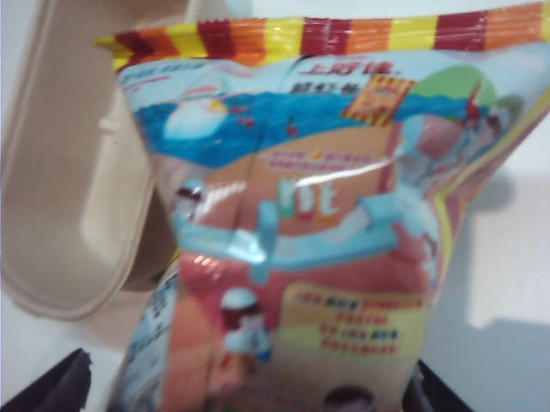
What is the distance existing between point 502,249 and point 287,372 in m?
0.102

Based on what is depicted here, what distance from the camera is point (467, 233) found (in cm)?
14.5

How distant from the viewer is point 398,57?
86mm

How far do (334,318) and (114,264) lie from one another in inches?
6.83

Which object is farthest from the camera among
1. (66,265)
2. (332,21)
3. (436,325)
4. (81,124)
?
(81,124)

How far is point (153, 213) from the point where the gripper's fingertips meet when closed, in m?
0.084

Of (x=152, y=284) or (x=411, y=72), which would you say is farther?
(x=152, y=284)

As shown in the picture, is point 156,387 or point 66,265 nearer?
point 156,387

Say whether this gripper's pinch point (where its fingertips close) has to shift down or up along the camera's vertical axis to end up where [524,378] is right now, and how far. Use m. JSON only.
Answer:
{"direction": "down", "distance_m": 0.021}

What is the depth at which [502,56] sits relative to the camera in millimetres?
79

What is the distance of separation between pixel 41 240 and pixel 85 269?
0.031 m

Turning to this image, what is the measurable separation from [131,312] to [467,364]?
6.55 inches

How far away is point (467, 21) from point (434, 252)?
0.180 feet

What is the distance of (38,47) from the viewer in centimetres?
20.7

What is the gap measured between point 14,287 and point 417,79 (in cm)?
19.5

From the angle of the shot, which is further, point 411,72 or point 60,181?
point 60,181

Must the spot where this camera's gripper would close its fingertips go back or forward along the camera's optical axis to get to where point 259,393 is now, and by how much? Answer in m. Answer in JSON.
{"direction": "back", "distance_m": 0.020}

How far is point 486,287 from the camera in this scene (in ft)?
0.457

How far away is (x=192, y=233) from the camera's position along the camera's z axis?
0.261 ft

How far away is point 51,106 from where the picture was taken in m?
0.216

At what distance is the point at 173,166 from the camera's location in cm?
9.0

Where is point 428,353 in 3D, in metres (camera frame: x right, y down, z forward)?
(0.055, 0.055, 0.145)

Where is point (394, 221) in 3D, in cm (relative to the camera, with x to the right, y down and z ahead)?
(2.1, 0.3, 7.3)

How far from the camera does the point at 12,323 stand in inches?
10.40

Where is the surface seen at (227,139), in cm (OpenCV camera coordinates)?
(-1.2, -1.4, 8.6)

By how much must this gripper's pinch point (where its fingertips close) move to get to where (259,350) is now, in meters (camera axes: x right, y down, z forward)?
(0.005, -0.009, -0.021)

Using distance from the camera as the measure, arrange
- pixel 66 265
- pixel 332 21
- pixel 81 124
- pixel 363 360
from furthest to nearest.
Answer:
1. pixel 81 124
2. pixel 66 265
3. pixel 332 21
4. pixel 363 360
